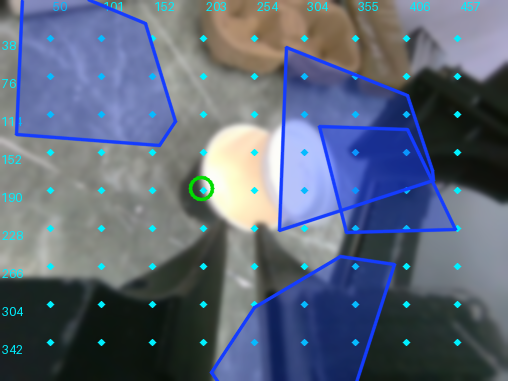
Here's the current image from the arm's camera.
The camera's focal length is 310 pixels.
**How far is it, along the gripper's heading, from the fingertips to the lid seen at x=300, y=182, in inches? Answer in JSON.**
{"value_in": 3.8}

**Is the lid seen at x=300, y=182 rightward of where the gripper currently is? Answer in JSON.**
{"value": true}

